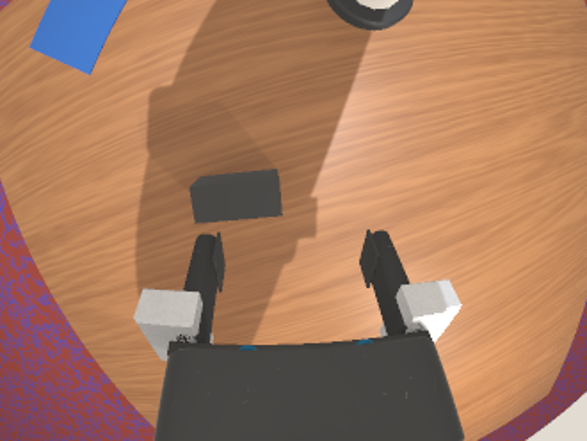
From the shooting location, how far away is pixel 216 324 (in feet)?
1.096

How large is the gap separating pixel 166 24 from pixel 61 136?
16.4 centimetres

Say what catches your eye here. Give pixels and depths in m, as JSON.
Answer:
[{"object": "block", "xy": [237, 196], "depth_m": 0.238}, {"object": "tile", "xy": [80, 16], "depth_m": 0.201}]

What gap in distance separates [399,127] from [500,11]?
0.220 m

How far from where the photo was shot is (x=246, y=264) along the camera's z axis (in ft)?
1.019

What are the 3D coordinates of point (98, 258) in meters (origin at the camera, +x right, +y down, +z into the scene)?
(-0.223, 0.048, 0.294)

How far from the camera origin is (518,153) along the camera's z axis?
30.2 centimetres

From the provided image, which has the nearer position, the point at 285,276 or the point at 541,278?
the point at 285,276

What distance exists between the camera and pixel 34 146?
24.2 centimetres

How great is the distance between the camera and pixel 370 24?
22.6cm

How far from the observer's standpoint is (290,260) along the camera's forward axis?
31.4 centimetres

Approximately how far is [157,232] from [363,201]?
0.216m

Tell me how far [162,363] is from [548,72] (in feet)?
2.176

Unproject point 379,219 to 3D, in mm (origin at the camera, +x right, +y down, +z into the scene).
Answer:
(91, 0, 309)

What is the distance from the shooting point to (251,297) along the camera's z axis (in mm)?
325

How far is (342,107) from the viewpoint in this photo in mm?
267

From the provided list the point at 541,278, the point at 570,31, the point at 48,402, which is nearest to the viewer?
the point at 570,31

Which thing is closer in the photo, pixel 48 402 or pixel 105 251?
pixel 105 251
